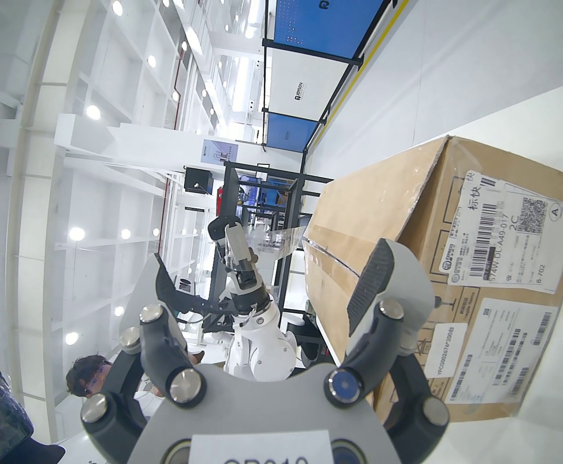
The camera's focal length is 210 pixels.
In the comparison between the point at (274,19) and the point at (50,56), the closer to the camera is the point at (274,19).
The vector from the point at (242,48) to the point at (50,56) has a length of 12.3 feet.
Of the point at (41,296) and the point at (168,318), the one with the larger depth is the point at (41,296).
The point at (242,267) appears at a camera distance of 0.9 feet.
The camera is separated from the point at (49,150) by 10.6 feet.
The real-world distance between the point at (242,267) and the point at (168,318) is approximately 0.7 feet.
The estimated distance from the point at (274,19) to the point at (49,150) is 12.8 feet.
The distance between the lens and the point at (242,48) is 16.0 feet.
